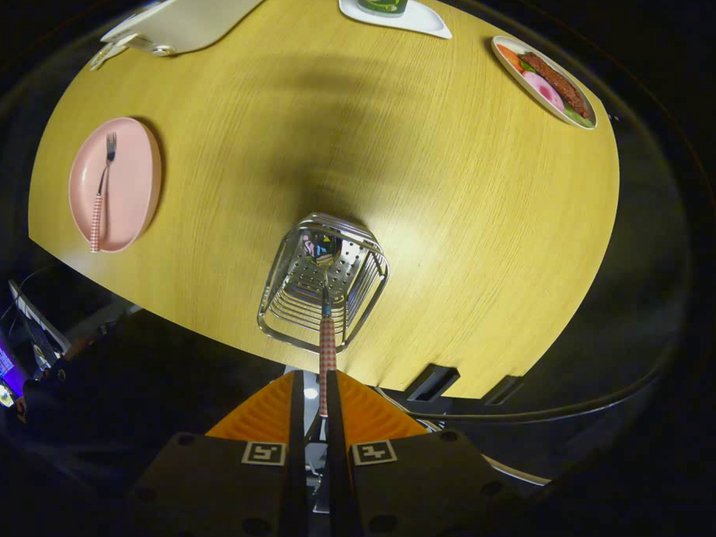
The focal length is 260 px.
Prompt: whats closer to the camera pixel (361, 430) or pixel (222, 277)
Response: Pixel (361, 430)

Prompt: how far is pixel (476, 121) from pixel (365, 198) in real life
Answer in millimeters.
Response: 171 mm

Prompt: Looking at this photo, is pixel (169, 291) or pixel (182, 131) farther from where the picture was taken?
Response: Pixel (169, 291)

Prompt: depth from camera for pixel (411, 285)
Answer in millimeters.
Response: 288 mm

Prompt: Camera distance of pixel (476, 121), in millimeters?
Response: 218 mm

